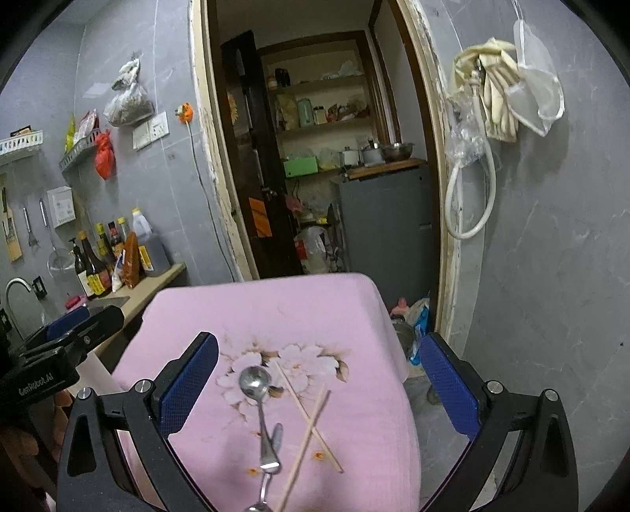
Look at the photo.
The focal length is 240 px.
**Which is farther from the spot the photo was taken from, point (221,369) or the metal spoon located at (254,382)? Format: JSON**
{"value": "point (221,369)"}

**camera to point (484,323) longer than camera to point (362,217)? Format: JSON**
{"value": false}

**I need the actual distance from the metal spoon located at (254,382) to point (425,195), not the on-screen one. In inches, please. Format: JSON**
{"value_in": 42.2}

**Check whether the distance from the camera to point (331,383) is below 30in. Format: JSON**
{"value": true}

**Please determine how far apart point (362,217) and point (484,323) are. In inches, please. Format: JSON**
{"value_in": 27.2}

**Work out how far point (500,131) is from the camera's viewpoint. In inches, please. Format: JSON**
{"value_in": 14.7}

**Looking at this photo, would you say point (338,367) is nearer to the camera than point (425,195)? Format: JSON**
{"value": true}

